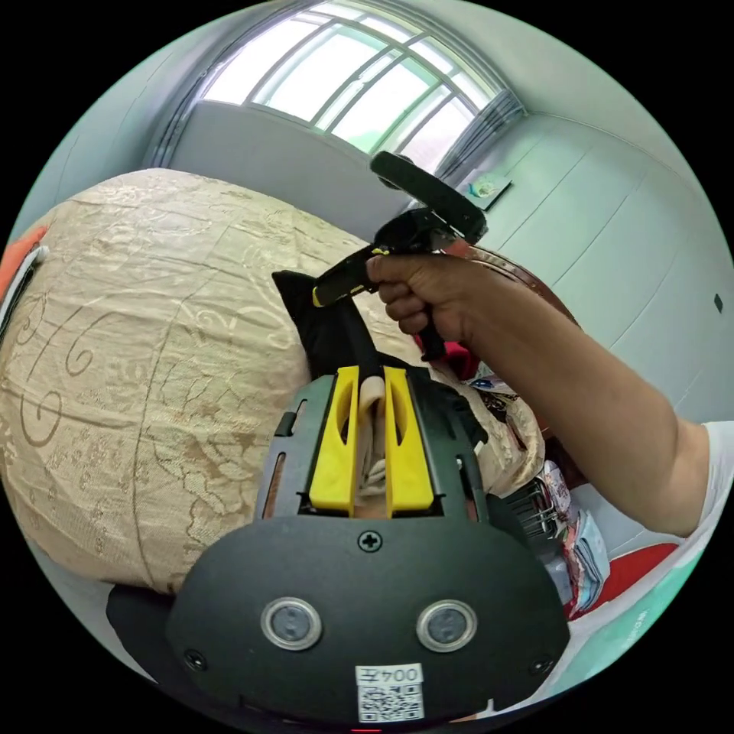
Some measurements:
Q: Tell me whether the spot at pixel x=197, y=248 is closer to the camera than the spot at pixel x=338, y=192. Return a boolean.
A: True
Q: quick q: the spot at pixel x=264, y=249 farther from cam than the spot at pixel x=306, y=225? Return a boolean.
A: False
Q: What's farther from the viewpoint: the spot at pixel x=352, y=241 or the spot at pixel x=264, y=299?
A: The spot at pixel x=352, y=241
